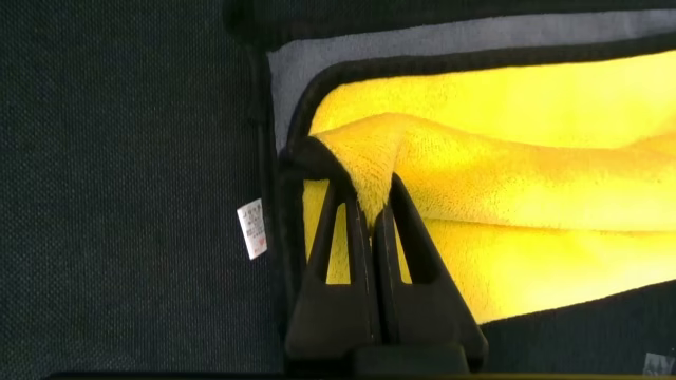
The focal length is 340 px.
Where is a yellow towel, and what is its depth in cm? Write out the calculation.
Pixel: (529, 149)
Endpoints: (491, 69), (514, 314)
Apparent span = √((514 - 491)² + (314 - 69)²) = 246 px
Actual span ≈ 11.6 cm
Distance = focal length · actual span / apparent span = 340 · 11.6 / 246 = 16.0 cm
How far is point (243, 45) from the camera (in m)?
0.16
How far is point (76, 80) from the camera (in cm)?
15.0
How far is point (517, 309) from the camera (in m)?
0.15
